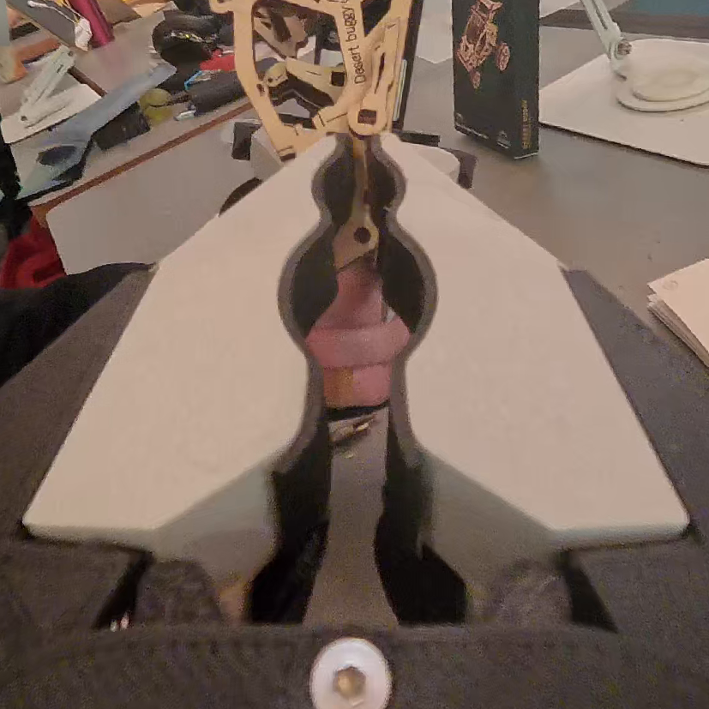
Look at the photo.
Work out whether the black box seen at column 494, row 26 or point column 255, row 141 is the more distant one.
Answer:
The black box seen at column 494, row 26.
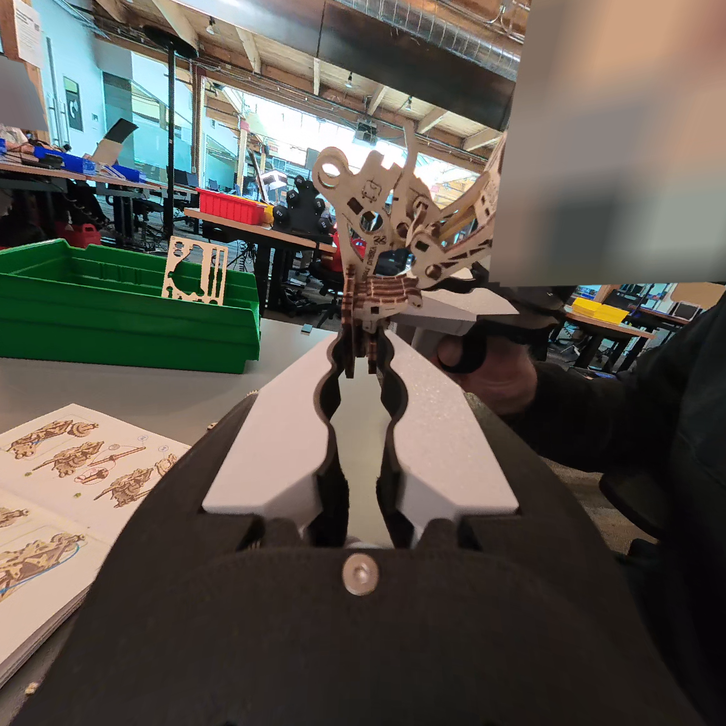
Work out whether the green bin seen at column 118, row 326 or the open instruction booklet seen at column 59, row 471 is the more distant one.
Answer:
The green bin.
